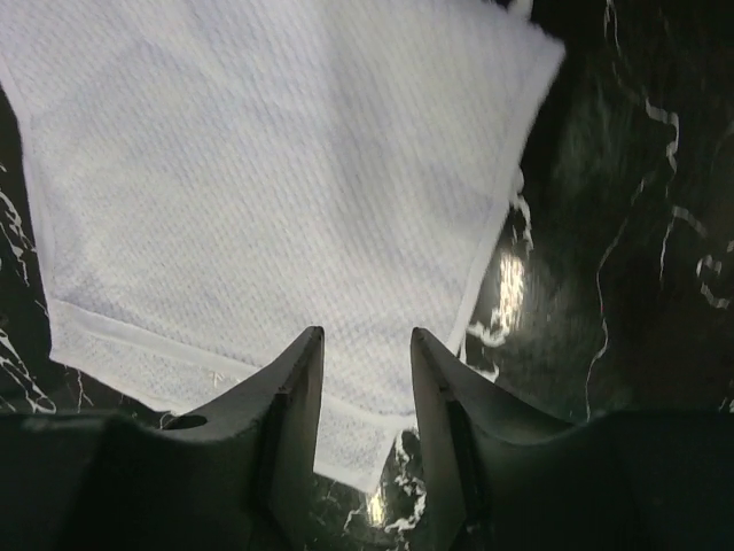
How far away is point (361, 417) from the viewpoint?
0.837 ft

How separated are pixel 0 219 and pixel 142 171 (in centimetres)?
12.1

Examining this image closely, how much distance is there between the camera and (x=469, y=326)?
215 millimetres

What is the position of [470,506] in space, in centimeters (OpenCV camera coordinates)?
(1.4, 3.3, 6.5)

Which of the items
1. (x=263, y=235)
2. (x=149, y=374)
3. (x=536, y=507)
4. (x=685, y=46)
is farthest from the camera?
(x=149, y=374)

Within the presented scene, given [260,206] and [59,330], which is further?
[59,330]

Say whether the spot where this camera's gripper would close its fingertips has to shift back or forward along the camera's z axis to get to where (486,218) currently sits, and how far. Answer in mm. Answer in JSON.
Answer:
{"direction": "forward", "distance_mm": 42}

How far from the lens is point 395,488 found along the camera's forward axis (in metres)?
0.278

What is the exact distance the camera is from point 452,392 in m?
0.091

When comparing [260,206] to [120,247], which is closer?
[260,206]

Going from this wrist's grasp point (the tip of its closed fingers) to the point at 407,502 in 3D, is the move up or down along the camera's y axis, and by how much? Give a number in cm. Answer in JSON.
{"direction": "down", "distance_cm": 12.0}

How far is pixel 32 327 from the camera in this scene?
30.4cm

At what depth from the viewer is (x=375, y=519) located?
29.6 centimetres

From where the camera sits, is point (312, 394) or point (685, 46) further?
point (685, 46)

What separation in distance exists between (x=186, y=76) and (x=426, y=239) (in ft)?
0.422

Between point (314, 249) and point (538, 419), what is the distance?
0.503 feet

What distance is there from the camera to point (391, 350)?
0.230m

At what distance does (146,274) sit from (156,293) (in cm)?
1.1

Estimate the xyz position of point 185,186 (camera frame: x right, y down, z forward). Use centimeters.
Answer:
(-9.0, -4.5, 21.5)

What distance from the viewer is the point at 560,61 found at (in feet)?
0.525

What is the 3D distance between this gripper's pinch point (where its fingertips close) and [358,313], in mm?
76

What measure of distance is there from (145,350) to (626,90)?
0.911ft

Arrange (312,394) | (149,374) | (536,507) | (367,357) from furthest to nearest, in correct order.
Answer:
(149,374), (367,357), (312,394), (536,507)

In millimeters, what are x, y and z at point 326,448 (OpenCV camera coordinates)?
(-28, 103, 276)

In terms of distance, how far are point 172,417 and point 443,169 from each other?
0.251m

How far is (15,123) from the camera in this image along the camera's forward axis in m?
0.234

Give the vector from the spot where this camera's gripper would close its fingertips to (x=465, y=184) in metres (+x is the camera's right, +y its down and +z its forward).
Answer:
(0.041, -0.059, 0.038)
